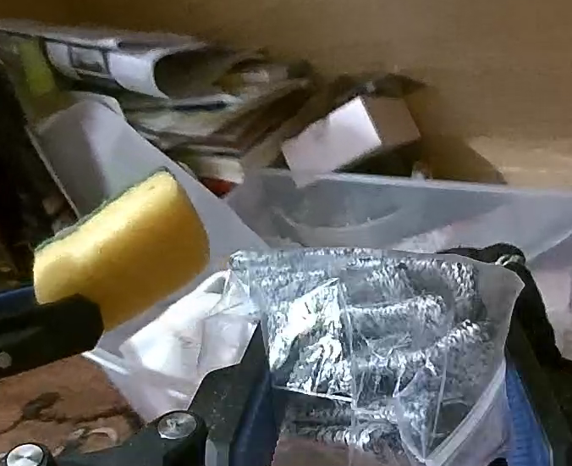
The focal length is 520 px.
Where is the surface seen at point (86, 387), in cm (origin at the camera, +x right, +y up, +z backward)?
(-13.3, -10.0, -31.4)

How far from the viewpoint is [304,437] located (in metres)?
0.101

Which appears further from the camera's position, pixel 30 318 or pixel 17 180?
pixel 17 180

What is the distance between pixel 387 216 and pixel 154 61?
175 millimetres

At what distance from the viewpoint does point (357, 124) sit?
12.63 inches

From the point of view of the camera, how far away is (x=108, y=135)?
34.3cm

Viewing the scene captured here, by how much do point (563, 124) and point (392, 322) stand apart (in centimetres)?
28.3

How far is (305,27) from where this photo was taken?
38.0 cm

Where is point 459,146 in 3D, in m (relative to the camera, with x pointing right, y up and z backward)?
(0.127, 0.064, -0.365)

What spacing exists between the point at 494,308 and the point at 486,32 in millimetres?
271

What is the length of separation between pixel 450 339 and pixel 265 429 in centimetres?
3.9

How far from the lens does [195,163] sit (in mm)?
355

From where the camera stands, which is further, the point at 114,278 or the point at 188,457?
the point at 114,278

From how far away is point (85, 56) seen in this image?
1.080 feet

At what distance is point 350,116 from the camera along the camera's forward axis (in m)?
0.322

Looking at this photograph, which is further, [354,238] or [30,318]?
[354,238]

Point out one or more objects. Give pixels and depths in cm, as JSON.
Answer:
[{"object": "bin", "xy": [485, 202], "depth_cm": 25.5}]

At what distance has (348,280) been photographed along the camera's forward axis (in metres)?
0.111
